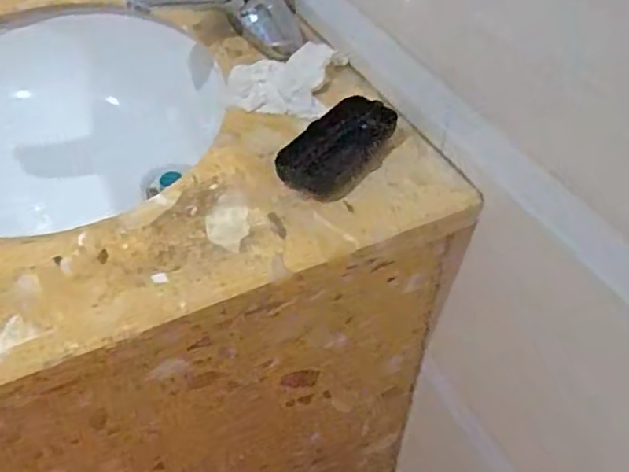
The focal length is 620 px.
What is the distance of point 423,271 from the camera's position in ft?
1.811

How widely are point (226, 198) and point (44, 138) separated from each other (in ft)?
1.260

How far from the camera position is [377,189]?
0.480 metres

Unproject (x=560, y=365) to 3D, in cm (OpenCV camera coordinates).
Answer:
(35.6, 18.7, 92.2)

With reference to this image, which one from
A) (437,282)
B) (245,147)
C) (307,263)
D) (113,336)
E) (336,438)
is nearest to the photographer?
(113,336)

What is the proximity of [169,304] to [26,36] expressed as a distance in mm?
507

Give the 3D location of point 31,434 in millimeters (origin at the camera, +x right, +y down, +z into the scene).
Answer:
(-212, 149, 451)

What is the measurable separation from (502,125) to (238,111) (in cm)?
37.8

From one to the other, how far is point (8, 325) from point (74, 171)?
38.2 cm

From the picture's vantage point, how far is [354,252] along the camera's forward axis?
0.447 metres

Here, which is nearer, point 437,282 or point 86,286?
point 86,286

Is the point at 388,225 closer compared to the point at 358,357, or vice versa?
the point at 388,225

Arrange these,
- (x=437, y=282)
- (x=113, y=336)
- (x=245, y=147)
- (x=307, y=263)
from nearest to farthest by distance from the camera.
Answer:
(x=113, y=336), (x=307, y=263), (x=245, y=147), (x=437, y=282)

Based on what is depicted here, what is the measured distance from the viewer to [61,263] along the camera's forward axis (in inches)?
17.00

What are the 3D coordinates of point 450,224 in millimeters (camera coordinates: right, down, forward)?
(102, -9, 473)

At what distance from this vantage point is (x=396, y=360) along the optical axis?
661 millimetres

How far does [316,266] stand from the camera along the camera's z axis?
438 mm

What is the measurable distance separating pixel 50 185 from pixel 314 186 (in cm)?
40.8

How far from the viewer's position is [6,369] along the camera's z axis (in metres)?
0.375

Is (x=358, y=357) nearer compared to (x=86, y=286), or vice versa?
(x=86, y=286)

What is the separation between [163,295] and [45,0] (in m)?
0.517

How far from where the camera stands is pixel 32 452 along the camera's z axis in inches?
18.47

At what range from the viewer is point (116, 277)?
0.423 meters
